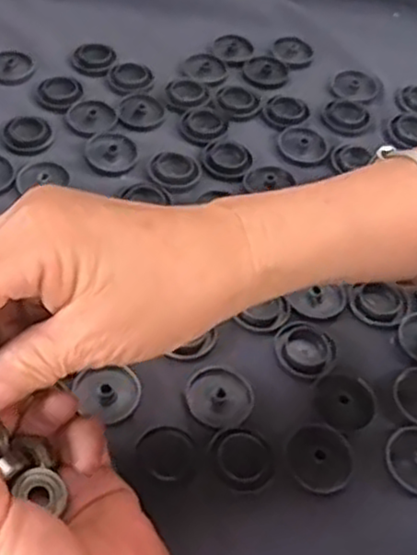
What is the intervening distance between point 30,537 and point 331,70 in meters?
0.420

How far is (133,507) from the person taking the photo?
0.932 feet

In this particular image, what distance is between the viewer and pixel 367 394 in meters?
0.389

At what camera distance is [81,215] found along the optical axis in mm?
247

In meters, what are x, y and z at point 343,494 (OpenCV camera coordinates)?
(0.063, 0.102, 0.359)

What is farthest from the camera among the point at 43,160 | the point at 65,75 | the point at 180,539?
the point at 65,75

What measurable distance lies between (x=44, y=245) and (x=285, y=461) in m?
0.181

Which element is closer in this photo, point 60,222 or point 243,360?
point 60,222

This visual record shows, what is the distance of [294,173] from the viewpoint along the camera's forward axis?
1.577 ft

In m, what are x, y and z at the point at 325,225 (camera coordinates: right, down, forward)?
(0.043, -0.019, 0.275)

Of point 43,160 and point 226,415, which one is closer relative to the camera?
point 226,415

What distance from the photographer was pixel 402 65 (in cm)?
56.4

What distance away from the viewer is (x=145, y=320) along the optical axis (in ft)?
0.831

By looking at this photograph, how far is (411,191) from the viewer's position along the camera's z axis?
289mm

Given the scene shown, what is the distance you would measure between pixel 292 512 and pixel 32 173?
254 mm

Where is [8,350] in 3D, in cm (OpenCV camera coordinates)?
(-7.3, 2.7, 26.6)

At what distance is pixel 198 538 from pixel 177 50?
0.359m

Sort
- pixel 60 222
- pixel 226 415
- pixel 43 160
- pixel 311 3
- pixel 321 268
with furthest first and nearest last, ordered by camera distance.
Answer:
pixel 311 3
pixel 43 160
pixel 226 415
pixel 321 268
pixel 60 222

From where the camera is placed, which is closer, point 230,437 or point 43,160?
point 230,437

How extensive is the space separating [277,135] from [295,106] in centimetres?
3.2

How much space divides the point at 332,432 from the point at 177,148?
211 mm

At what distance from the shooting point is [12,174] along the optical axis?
0.454 m

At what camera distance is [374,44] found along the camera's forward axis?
1.874 feet
